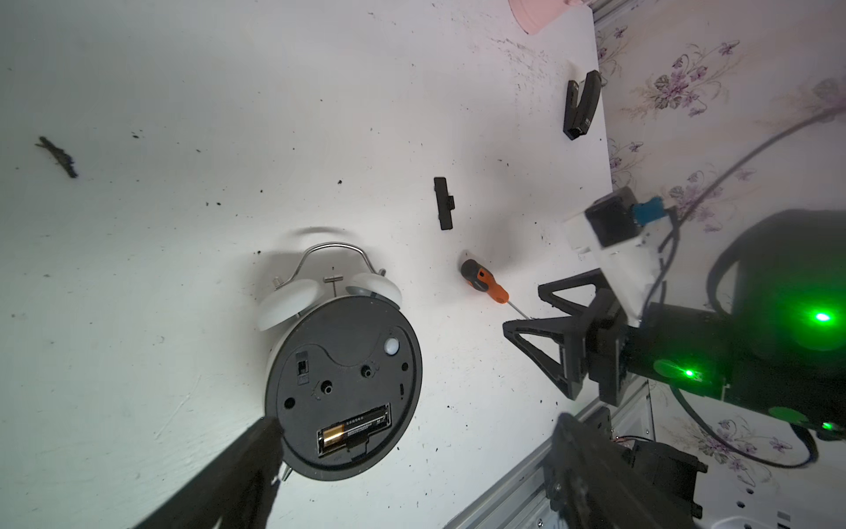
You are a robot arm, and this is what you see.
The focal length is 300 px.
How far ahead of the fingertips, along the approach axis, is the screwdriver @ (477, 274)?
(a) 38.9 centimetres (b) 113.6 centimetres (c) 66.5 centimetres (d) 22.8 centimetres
d
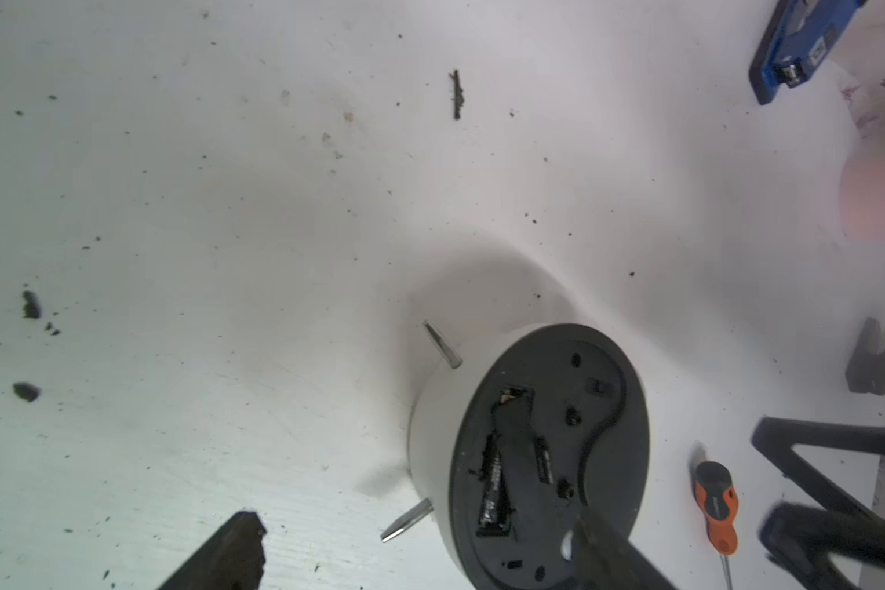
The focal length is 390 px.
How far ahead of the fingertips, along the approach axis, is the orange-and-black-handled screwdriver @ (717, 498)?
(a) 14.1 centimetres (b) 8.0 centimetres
a
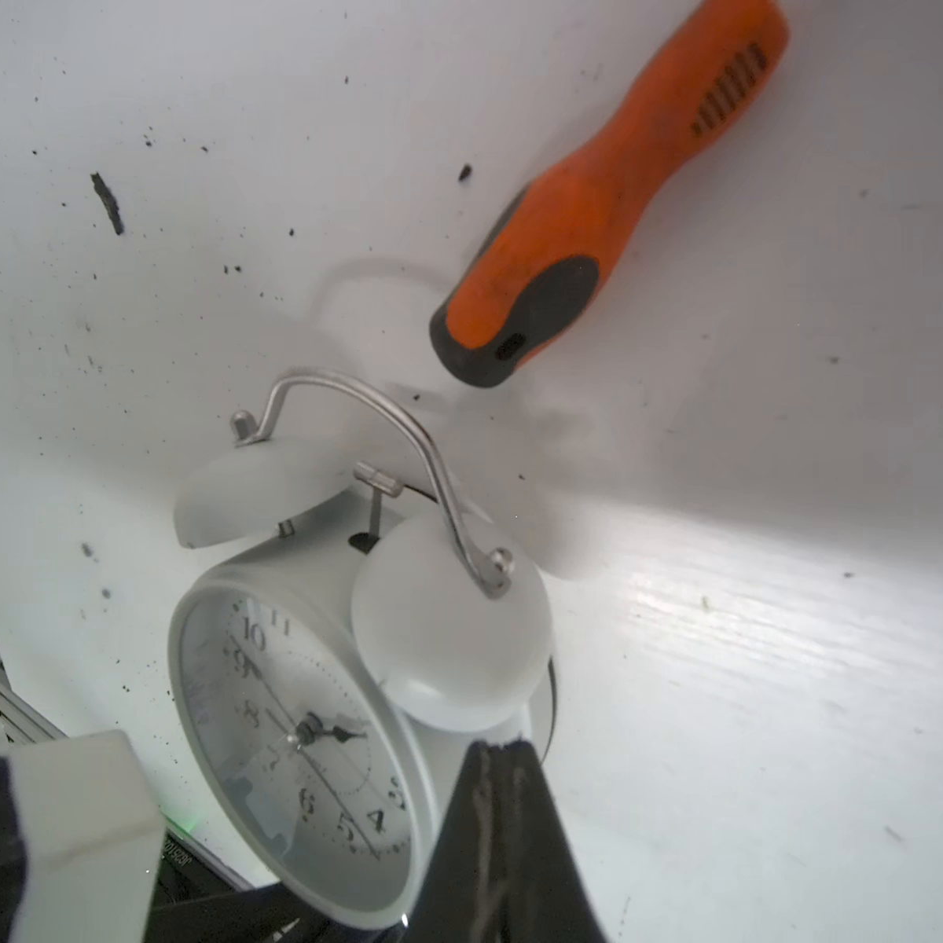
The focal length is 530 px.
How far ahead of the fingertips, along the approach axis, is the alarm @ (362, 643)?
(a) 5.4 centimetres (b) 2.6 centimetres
b
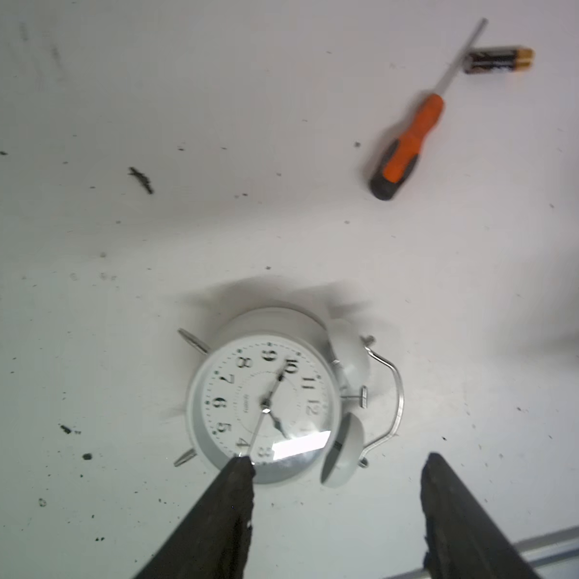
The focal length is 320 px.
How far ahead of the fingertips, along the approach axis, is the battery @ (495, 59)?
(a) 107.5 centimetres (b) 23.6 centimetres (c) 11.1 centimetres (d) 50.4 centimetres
b
